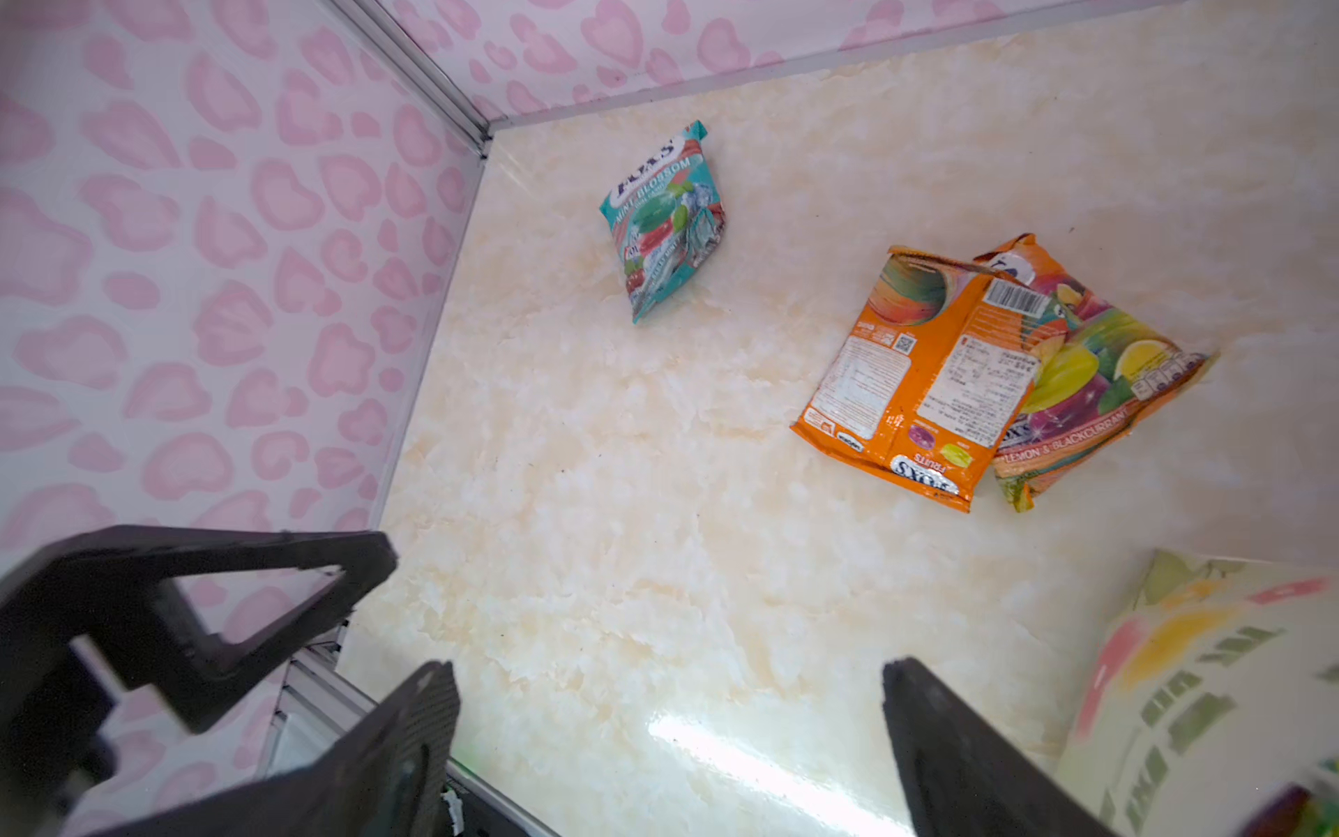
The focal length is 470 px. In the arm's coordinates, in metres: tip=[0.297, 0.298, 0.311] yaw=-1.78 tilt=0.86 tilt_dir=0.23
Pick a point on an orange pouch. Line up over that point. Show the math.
Orange pouch: pixel (922, 378)
Spot straight below the gripper: (837, 597)
Offset right in the picture ≈ 0.076 m
Offset up in the picture ≈ 0.138 m
Picture right, in the arm's axes = (cos(yaw), sin(yaw)) = (cos(-1.78), sin(-1.78)) = (-0.208, -0.978)
Picture up, in the arm's axes = (-sin(yaw), cos(yaw)) = (0.978, -0.208)
Move = offset right × picture right + offset up × picture up = 0.076 × (-0.208, -0.978) + 0.138 × (0.978, -0.208) = (0.119, -0.103) m
New position = tip + move = (0.297, 0.298) + (0.119, -0.103) = (0.416, 0.195) m
Distance to move = √(0.119² + (-0.103)²) = 0.157 m
Lined up already (within 0.02 m)? 0.157 ≥ 0.02, so no
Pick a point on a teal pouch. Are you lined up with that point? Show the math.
Teal pouch: pixel (664, 217)
Spot straight below the gripper: (837, 597)
Offset right in the picture ≈ -0.119 m
Offset up in the picture ≈ 0.326 m
Picture right, in the arm's axes = (cos(yaw), sin(yaw)) = (cos(-1.78), sin(-1.78)) = (-0.208, -0.978)
Picture up, in the arm's axes = (-sin(yaw), cos(yaw)) = (0.978, -0.208)
Move = offset right × picture right + offset up × picture up = -0.119 × (-0.208, -0.978) + 0.326 × (0.978, -0.208) = (0.344, 0.049) m
New position = tip + move = (0.297, 0.298) + (0.344, 0.049) = (0.641, 0.347) m
Distance to move = √(0.344² + 0.049²) = 0.347 m
Lined up (within 0.02 m)? 0.347 ≥ 0.02, so no
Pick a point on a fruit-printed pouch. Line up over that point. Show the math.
Fruit-printed pouch: pixel (1086, 371)
Spot straight below the gripper: (837, 597)
Offset right in the picture ≈ 0.163 m
Offset up in the picture ≈ 0.127 m
Picture right, in the arm's axes = (cos(yaw), sin(yaw)) = (cos(-1.78), sin(-1.78)) = (-0.208, -0.978)
Picture up, in the arm's axes = (-sin(yaw), cos(yaw)) = (0.978, -0.208)
Move = offset right × picture right + offset up × picture up = 0.163 × (-0.208, -0.978) + 0.127 × (0.978, -0.208) = (0.090, -0.186) m
New position = tip + move = (0.297, 0.298) + (0.090, -0.186) = (0.387, 0.112) m
Distance to move = √(0.090² + (-0.186)²) = 0.207 m
Lined up already (within 0.02 m)? 0.207 ≥ 0.02, so no
